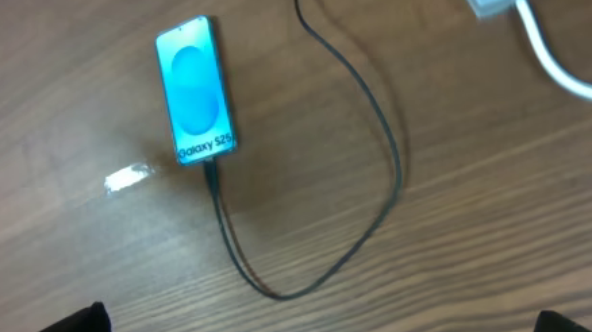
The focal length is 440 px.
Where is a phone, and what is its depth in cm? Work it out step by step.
Position in the image: (199, 115)
Edge pixels: (180, 24), (208, 156)
Apparent size = sqrt((208 - 180)^2 + (156 - 24)^2) = 135 px
True size: about 14.4 cm
Distance = focal length * true size / apparent size = 440 * 14.4 / 135 = 46.9 cm
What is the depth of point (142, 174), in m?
0.470
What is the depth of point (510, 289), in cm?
35.2
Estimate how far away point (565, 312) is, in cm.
33.9
